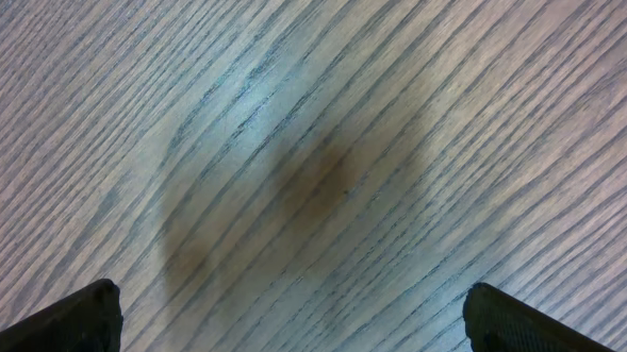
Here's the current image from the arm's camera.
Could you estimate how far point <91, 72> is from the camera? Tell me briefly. It's roughly 13.9 cm from the lens.
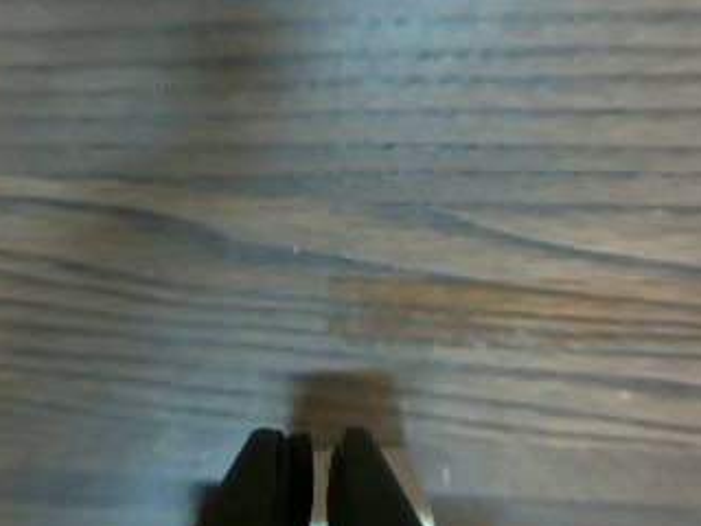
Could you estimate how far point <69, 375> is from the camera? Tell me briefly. It's roughly 16.7 cm from the lens.
